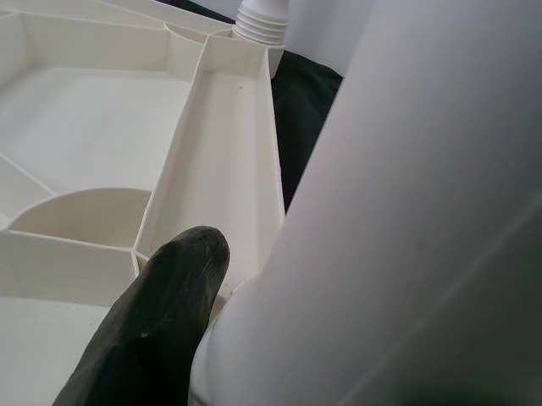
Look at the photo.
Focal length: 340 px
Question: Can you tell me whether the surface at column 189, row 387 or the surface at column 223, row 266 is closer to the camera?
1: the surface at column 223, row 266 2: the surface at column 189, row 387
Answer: 2

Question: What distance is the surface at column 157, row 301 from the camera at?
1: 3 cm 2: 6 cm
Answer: 2

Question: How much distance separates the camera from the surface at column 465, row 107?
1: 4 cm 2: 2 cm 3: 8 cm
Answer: 1

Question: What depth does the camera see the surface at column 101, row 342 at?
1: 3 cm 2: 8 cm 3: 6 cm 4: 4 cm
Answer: 3

